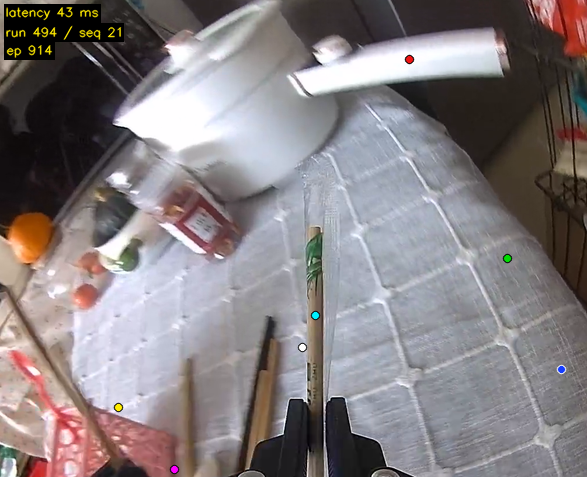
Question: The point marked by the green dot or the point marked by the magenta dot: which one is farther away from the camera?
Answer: point marked by the magenta dot

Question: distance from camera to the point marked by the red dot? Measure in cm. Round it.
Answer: 28

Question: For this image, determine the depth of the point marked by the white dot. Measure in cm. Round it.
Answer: 27

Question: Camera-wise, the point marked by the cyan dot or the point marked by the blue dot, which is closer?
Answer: point marked by the cyan dot

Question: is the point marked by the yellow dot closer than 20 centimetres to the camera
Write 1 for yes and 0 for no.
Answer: 0

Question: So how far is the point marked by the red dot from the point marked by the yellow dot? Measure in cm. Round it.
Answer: 47

